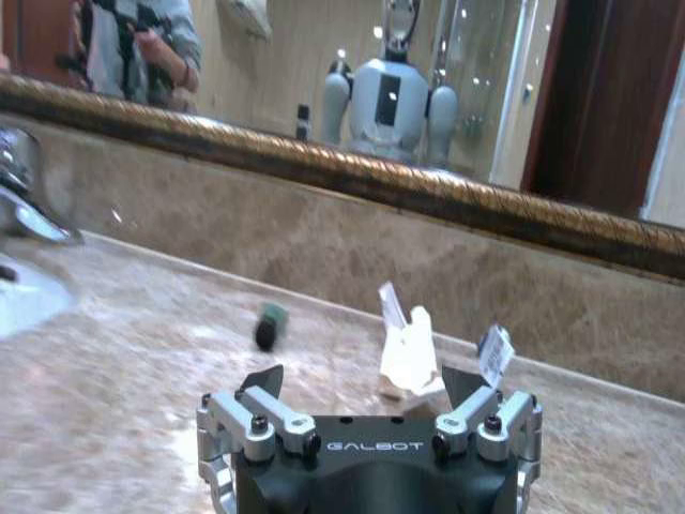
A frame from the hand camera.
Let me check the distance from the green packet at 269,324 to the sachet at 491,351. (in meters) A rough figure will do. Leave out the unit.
0.27
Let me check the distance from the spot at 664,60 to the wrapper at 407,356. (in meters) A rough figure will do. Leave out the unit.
1.11
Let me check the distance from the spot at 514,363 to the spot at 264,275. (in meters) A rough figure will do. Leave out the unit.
0.39
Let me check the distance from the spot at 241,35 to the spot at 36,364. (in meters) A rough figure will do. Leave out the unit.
2.60
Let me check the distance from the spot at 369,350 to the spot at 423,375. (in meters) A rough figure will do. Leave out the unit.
0.10
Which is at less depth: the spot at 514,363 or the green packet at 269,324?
green packet at 269,324
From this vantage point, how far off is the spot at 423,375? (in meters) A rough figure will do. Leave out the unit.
0.34
